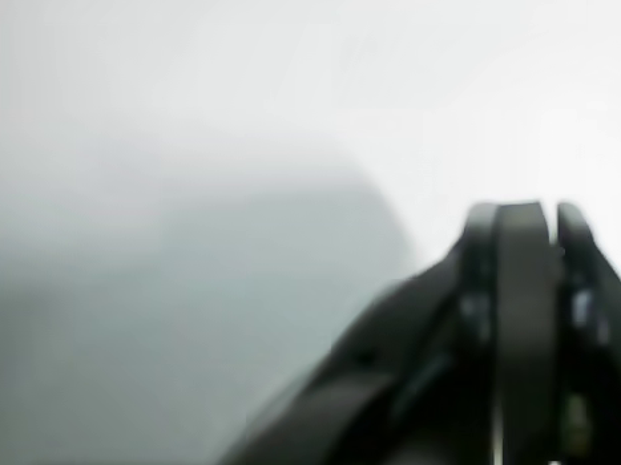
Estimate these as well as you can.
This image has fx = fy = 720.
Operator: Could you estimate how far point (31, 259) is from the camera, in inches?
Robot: It's about 6.7 inches away.
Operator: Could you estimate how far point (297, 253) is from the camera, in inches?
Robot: It's about 6.3 inches away.
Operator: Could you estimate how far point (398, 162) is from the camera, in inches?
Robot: It's about 6.2 inches away.
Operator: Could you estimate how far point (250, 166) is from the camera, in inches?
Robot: It's about 6.4 inches away.
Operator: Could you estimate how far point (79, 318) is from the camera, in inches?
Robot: It's about 6.6 inches away.
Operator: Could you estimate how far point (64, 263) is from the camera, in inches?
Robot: It's about 6.7 inches away.
